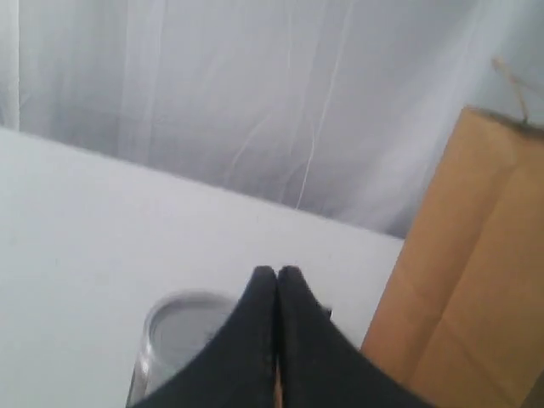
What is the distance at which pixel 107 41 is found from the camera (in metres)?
0.76

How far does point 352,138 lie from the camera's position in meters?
0.81

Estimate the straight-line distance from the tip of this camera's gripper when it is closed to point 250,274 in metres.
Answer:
0.42

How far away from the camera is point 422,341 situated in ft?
1.01

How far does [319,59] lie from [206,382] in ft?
2.42

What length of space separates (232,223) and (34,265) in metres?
0.28

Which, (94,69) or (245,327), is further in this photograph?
(94,69)

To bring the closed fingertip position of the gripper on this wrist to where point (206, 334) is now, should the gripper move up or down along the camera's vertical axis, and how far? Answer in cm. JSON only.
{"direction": "down", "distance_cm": 5.5}

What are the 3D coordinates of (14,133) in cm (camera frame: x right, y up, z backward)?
(-43.4, 8.8, -71.4)

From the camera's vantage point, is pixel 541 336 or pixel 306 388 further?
pixel 541 336

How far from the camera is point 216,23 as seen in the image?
73.9 cm

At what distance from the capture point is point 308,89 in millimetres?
774

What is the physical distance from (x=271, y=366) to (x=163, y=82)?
2.543 ft

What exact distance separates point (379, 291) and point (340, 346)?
543 millimetres

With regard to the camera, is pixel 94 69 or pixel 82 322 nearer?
pixel 82 322

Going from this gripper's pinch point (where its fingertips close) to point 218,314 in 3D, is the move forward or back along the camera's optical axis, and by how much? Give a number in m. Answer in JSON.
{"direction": "forward", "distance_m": 0.141}

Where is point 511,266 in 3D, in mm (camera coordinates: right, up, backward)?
(142, -48, -250)

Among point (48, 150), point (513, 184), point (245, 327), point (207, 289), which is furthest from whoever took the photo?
point (48, 150)

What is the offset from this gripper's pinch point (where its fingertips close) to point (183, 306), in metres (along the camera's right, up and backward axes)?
(-0.055, -0.042, -0.137)

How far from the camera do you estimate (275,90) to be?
77.9cm

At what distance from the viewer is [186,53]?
0.76 meters

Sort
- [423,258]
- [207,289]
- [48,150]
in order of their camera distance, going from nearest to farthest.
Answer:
1. [423,258]
2. [207,289]
3. [48,150]

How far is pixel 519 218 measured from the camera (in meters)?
0.25

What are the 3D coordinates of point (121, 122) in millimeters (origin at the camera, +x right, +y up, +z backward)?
(-294, 122, -824)

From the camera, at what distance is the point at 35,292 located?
40.1 centimetres

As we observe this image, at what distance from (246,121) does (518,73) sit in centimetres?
48.6

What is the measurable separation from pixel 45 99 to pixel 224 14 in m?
0.39
